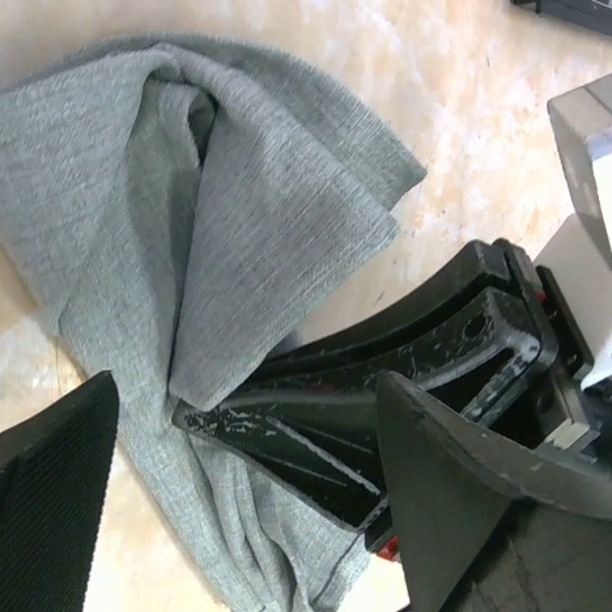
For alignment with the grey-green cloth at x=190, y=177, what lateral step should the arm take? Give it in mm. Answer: left: 18 mm
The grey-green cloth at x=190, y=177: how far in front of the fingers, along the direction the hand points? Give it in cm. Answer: 6.8 cm
